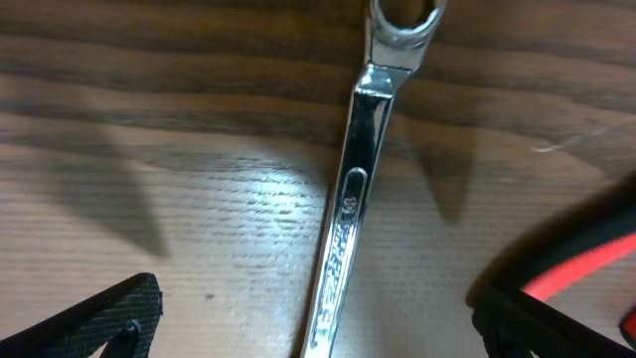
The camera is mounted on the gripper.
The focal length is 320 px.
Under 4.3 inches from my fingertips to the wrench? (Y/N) Y
